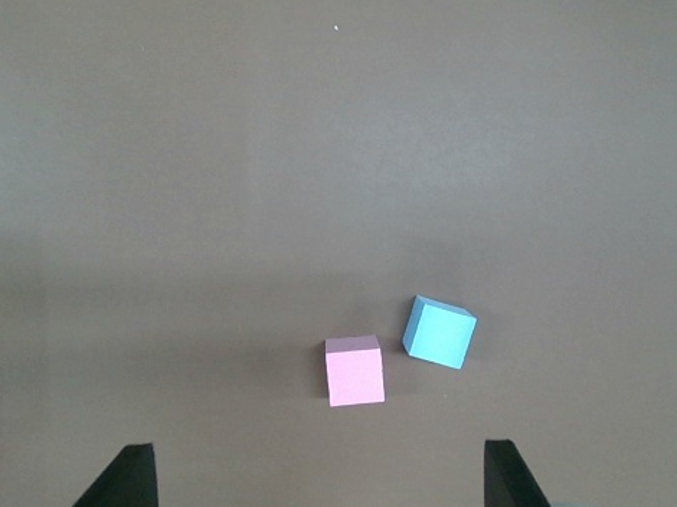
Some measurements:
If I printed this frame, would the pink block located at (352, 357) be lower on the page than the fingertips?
no
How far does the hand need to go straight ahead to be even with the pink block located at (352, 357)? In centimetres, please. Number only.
43.1
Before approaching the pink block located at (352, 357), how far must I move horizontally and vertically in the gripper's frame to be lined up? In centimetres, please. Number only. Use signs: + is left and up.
(-0.9, -10.9)
